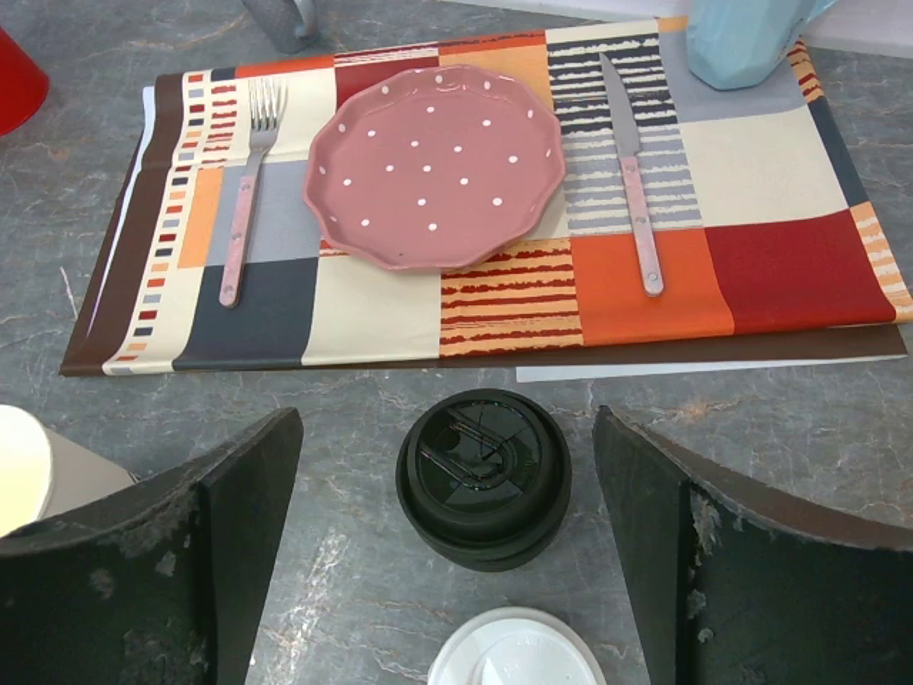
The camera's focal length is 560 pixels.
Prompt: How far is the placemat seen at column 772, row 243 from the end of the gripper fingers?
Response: 31.9 centimeters.

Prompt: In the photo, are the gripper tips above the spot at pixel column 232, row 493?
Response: Yes.

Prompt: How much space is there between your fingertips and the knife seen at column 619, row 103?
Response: 38.2 centimeters.

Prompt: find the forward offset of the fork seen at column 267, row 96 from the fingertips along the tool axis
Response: 40.6 centimeters.

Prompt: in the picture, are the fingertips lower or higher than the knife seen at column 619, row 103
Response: Lower.

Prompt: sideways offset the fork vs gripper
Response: Left: 16.1 centimeters.

